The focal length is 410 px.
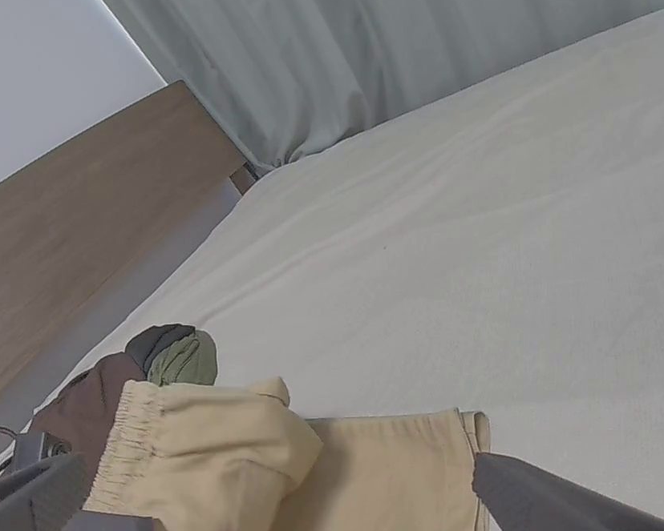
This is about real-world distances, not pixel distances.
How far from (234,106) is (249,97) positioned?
0.255 feet

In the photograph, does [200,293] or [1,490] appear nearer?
[1,490]

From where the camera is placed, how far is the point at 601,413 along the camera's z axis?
22.9cm

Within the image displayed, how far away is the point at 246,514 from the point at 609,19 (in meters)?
1.18

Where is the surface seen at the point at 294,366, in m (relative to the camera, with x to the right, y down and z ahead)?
(-0.040, 0.113, 0.456)

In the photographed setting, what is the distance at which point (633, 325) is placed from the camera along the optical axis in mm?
261

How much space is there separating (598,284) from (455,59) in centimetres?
93.0

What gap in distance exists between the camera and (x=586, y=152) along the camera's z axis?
18.35 inches

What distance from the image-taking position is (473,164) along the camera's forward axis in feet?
2.03

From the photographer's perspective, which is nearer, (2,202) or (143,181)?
(2,202)

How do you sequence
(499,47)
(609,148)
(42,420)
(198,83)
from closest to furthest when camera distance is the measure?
(609,148) → (42,420) → (499,47) → (198,83)

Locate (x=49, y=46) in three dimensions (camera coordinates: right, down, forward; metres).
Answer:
(-0.891, -0.706, 1.041)

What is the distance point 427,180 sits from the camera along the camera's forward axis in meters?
0.67

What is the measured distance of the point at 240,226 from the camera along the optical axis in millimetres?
1091

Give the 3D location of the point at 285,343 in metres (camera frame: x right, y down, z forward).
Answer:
(-0.057, 0.097, 0.506)

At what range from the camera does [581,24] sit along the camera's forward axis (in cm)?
84.9

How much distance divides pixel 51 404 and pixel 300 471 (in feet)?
1.65

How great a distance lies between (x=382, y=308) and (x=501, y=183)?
23.6 centimetres

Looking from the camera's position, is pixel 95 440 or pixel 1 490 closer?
pixel 1 490

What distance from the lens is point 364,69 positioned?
1144 mm

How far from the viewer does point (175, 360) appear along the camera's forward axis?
0.55 metres

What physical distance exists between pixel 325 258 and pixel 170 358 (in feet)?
0.90

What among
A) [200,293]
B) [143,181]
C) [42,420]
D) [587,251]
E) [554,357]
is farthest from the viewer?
[143,181]
